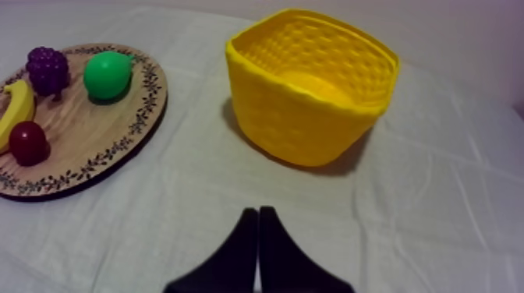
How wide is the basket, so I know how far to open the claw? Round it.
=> 16 centimetres
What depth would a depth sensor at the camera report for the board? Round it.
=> 31 centimetres
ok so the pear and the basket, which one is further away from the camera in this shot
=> the pear
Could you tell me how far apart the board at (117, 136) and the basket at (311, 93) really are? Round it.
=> 22 centimetres
